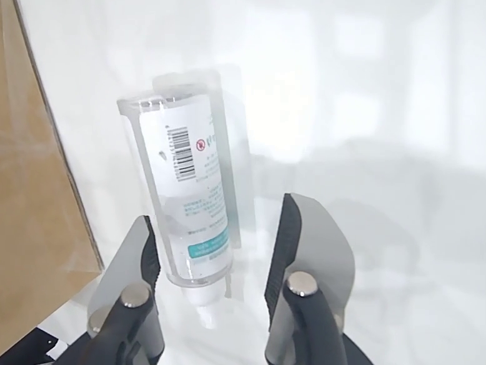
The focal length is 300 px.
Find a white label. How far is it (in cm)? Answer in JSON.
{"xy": [180, 135], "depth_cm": 13.2}
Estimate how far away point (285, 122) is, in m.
0.140
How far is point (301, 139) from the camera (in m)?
0.140
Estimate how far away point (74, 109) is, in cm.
19.8
